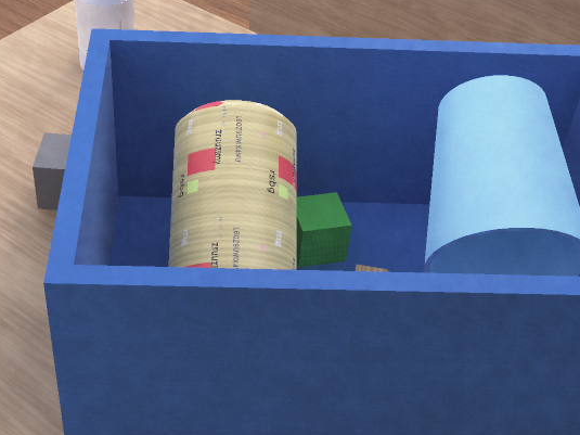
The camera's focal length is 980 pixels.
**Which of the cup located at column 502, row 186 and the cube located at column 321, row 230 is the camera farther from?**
cube

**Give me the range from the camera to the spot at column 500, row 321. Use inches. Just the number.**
17.2

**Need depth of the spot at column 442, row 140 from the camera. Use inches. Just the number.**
19.9

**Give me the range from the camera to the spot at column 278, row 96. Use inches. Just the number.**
22.8

